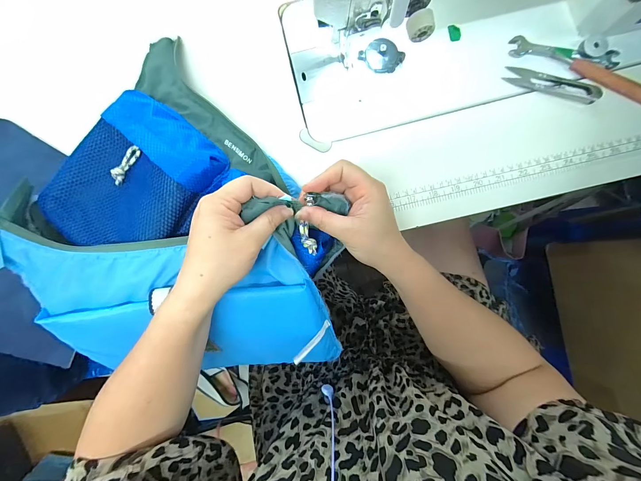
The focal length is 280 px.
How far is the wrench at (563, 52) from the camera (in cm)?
32.5
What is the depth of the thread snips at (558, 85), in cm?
32.1
